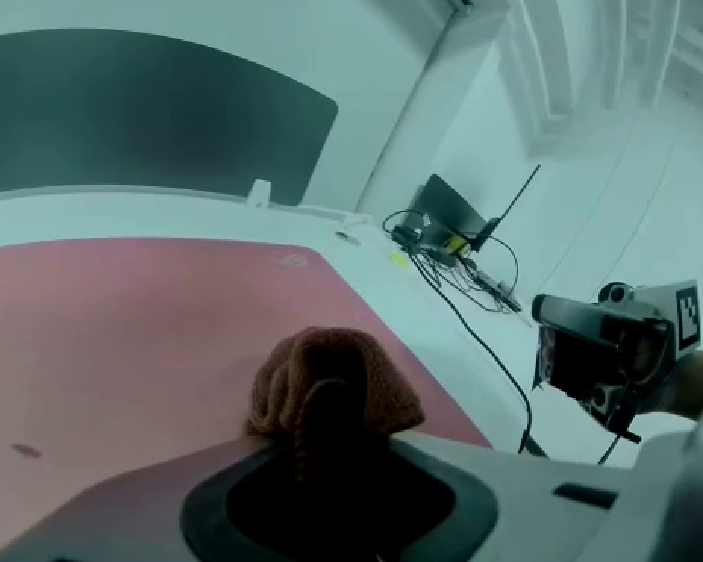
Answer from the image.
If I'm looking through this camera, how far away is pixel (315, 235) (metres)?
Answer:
About 0.452 metres.
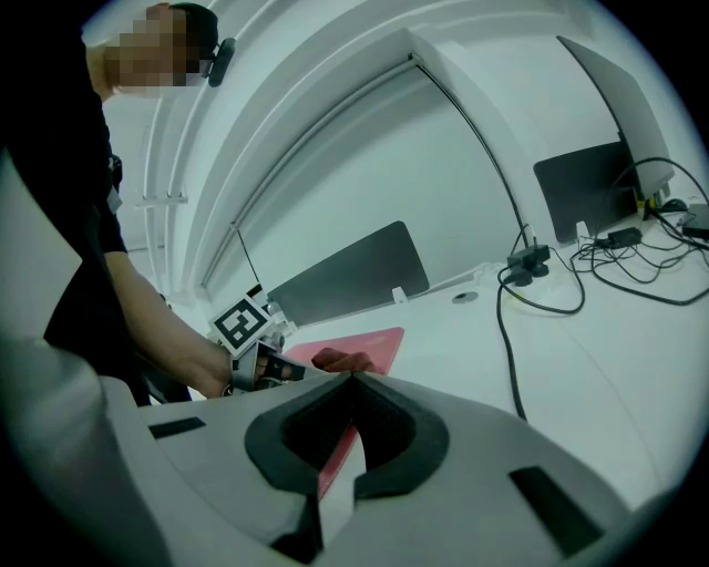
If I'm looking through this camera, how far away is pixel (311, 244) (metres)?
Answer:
About 1.001 metres.
